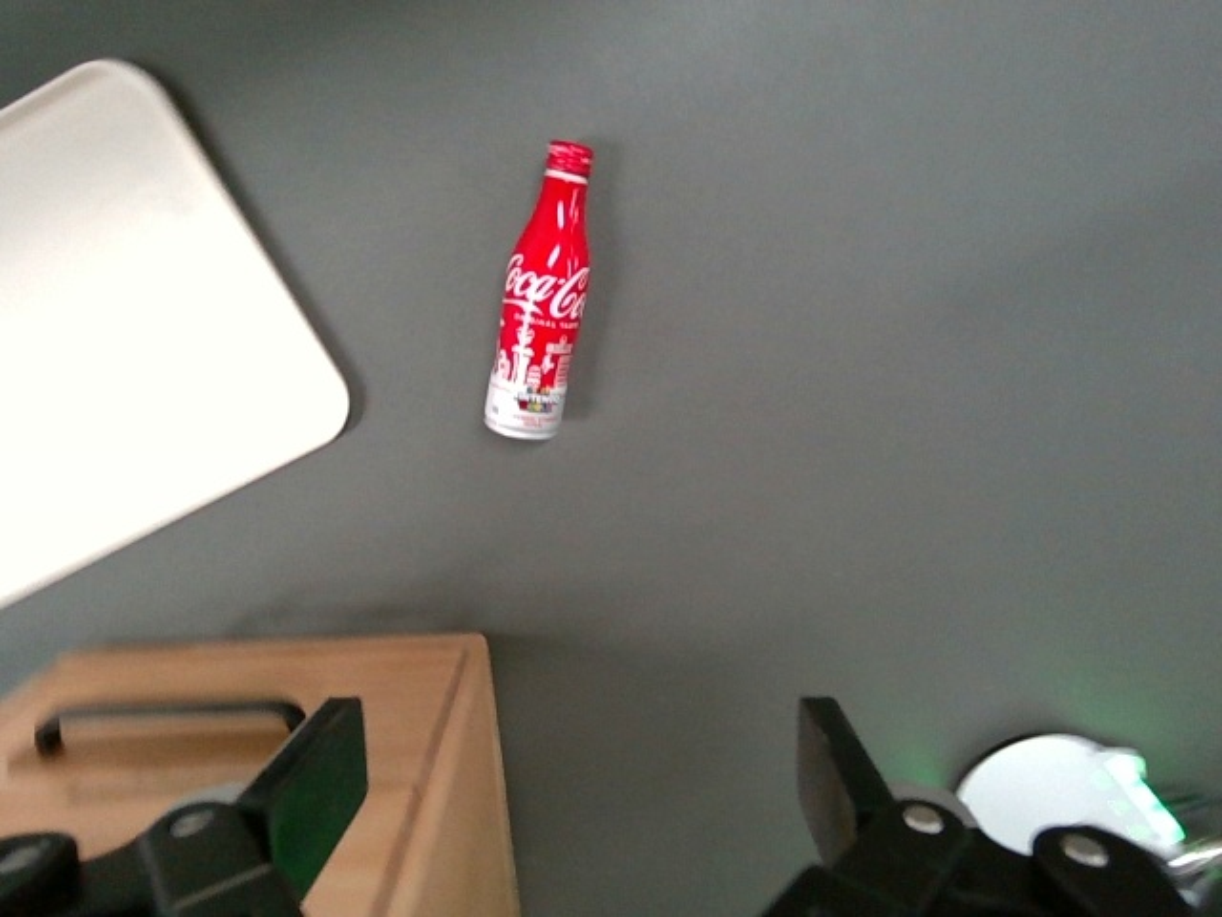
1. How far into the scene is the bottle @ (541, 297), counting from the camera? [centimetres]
44.9 centimetres.
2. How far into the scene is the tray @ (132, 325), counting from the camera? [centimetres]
49.5 centimetres.
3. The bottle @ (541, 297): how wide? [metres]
0.052 metres.
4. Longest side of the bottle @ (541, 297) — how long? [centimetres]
18.6 centimetres.
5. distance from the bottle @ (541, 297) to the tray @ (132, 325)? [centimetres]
28.7 centimetres.
